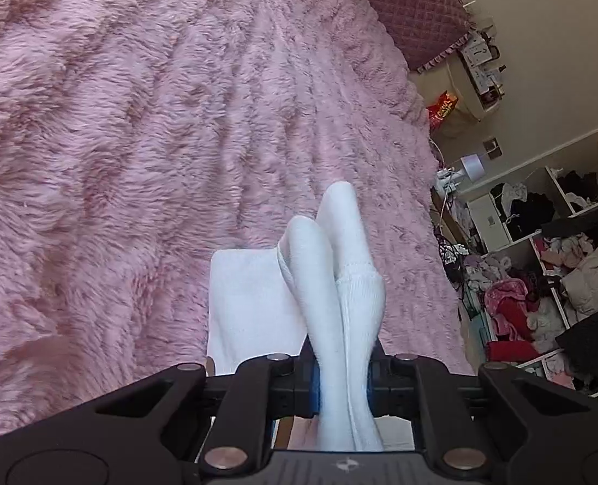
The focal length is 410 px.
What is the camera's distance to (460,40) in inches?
64.06

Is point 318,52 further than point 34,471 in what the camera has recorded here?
Yes

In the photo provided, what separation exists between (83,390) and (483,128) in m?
2.544

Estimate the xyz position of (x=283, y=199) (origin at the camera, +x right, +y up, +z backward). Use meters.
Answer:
(-0.017, 0.045, -0.428)

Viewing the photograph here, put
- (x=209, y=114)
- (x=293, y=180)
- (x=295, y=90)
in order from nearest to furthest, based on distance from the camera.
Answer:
(x=209, y=114) < (x=293, y=180) < (x=295, y=90)

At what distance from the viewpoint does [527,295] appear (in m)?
2.082

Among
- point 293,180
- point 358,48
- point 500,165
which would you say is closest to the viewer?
point 293,180

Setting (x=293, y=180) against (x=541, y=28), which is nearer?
(x=293, y=180)

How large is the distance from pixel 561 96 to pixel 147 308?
8.639 ft

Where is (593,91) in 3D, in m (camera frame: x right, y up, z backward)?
(1.831, 0.973, -1.959)

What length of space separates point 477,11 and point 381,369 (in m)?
2.194

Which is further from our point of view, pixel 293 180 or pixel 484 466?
pixel 293 180

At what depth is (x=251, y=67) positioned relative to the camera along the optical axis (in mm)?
513

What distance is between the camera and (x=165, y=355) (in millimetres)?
212

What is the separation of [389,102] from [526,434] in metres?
1.353

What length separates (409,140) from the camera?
4.200 ft

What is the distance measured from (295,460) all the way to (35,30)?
0.953 ft

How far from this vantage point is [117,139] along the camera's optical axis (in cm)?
24.7

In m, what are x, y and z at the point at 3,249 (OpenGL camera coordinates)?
(-0.133, -0.003, -0.146)

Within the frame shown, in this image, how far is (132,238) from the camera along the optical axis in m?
0.227

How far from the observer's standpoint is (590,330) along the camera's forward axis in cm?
161.3

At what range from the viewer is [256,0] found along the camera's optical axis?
27.39 inches

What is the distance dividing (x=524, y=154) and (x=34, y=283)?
9.251 feet
